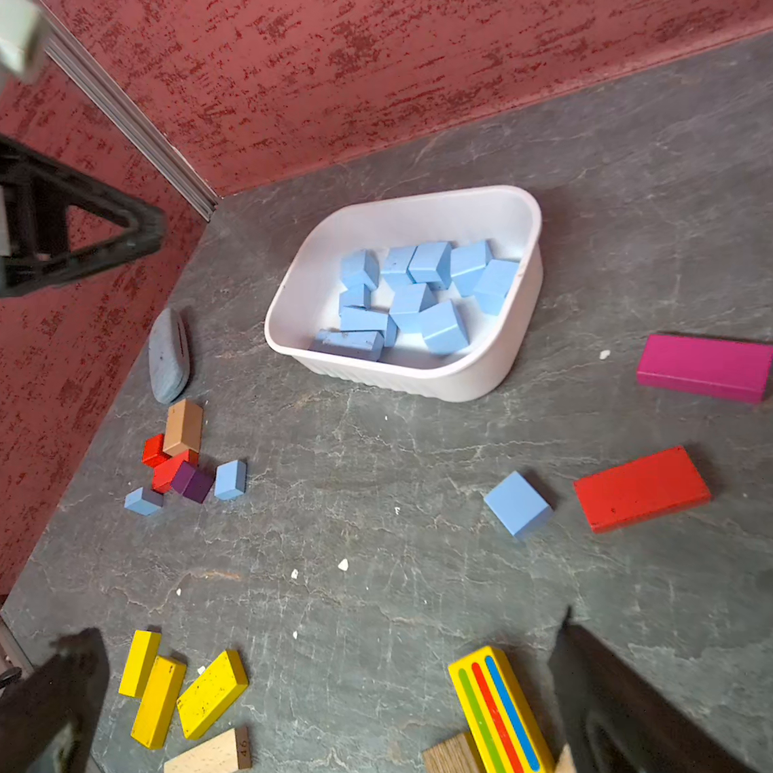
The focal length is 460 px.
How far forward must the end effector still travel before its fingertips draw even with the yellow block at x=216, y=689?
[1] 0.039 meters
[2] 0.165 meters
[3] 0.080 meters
2
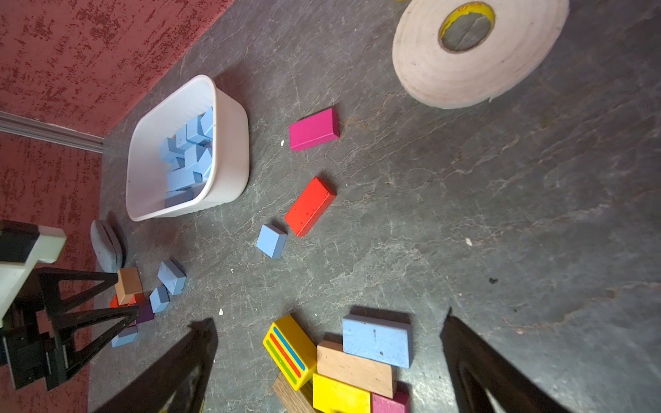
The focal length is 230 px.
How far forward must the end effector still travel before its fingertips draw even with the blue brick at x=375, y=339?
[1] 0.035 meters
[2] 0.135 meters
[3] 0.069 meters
3
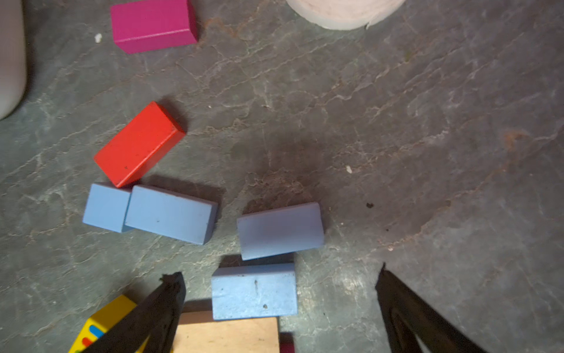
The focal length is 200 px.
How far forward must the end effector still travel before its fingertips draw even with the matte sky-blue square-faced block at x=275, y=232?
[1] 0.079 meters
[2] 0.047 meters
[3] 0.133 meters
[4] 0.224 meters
2
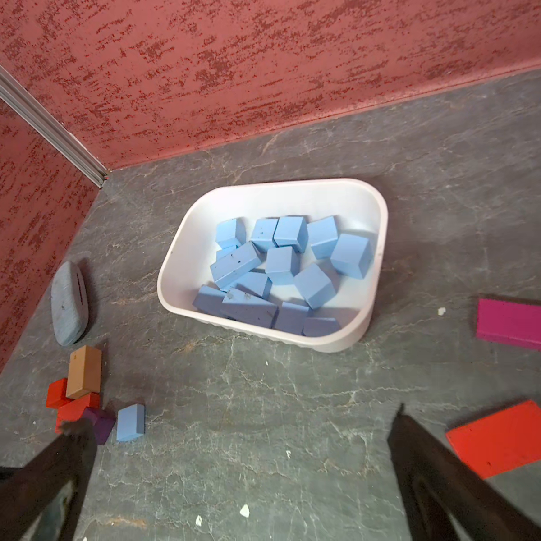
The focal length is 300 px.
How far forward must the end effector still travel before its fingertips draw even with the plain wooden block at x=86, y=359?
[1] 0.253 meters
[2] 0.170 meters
1
